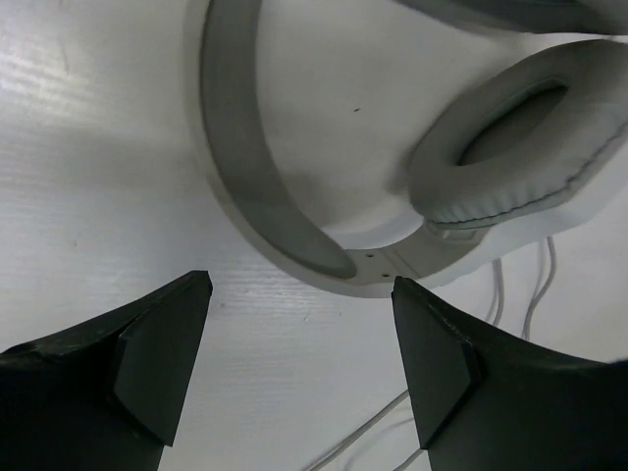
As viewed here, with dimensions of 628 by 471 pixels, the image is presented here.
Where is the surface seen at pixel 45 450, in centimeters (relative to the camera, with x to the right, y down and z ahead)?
(-4.7, 3.7, 6.6)

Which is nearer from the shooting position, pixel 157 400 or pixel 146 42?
pixel 157 400

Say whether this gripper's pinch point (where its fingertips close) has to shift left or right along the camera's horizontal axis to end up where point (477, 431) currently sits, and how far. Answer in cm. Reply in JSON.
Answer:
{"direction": "right", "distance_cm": 3.8}

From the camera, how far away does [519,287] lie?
327mm

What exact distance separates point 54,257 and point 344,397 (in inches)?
8.36

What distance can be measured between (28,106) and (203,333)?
134 mm

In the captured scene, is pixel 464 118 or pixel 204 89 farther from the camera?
pixel 464 118

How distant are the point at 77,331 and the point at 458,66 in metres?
0.226

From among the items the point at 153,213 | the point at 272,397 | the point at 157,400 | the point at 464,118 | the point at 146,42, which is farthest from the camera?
the point at 272,397

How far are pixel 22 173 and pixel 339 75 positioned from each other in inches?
5.81

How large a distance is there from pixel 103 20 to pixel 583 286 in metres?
0.429

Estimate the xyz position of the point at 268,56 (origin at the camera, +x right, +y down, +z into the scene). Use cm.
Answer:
(-2.1, -8.4, 17.6)

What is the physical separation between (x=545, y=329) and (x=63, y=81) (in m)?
0.418

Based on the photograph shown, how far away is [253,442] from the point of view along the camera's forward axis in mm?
265

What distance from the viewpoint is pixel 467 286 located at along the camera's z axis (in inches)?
11.68

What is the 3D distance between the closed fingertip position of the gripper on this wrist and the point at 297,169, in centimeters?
7.6

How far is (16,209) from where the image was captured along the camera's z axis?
158 mm

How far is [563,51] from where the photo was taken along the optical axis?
0.171 metres

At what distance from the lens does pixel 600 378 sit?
4.4 centimetres

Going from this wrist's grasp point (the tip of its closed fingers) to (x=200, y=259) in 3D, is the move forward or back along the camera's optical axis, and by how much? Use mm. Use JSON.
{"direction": "forward", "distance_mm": 50}

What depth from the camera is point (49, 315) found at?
0.588 feet

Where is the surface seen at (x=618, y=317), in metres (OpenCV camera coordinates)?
(0.342, 0.088, 0.428)

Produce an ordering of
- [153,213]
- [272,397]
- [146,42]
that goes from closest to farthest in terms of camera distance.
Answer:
1. [146,42]
2. [153,213]
3. [272,397]

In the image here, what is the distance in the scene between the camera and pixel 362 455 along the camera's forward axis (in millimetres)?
325

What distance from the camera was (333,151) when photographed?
0.208 metres

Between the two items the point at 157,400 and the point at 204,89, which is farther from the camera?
the point at 204,89

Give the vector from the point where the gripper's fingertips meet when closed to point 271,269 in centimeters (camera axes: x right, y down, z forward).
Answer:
(-1.8, 0.1, 7.0)
